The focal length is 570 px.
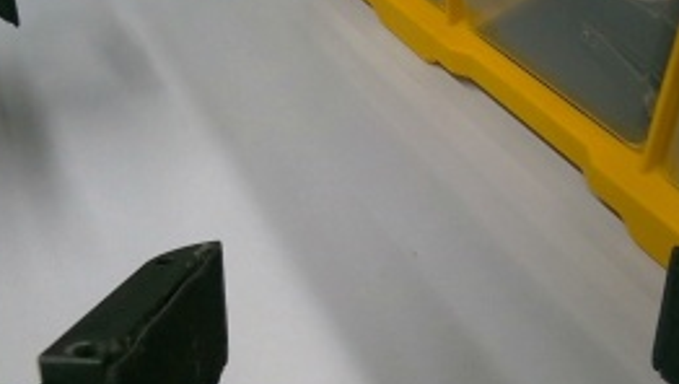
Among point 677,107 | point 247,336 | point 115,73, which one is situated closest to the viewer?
point 677,107

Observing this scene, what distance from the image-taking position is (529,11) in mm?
222

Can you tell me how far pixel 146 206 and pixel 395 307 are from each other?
141 mm

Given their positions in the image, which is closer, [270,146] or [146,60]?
[270,146]

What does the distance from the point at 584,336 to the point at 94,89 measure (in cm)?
31.3

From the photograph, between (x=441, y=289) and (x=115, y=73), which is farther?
(x=115, y=73)

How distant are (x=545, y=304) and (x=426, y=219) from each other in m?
0.062

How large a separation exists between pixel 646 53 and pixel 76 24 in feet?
1.245

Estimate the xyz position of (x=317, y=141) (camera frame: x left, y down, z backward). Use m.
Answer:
(0.010, -0.025, -0.286)

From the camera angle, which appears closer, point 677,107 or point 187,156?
point 677,107

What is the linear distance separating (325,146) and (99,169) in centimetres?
12.4

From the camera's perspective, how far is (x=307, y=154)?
0.281 meters

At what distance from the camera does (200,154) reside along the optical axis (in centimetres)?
30.0

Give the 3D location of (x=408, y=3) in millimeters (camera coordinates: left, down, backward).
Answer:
(-37, -99, -302)

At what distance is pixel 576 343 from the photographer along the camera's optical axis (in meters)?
0.188

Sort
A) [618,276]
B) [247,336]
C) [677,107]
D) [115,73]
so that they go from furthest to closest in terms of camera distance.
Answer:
1. [115,73]
2. [247,336]
3. [618,276]
4. [677,107]

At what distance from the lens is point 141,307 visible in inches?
2.98

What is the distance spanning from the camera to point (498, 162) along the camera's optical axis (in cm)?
24.8

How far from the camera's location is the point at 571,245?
0.698ft

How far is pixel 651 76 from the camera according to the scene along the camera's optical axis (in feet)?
0.596

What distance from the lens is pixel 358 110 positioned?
0.960 ft

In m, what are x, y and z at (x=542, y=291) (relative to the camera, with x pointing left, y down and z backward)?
(-0.076, 0.037, -0.203)

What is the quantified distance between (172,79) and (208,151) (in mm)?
75
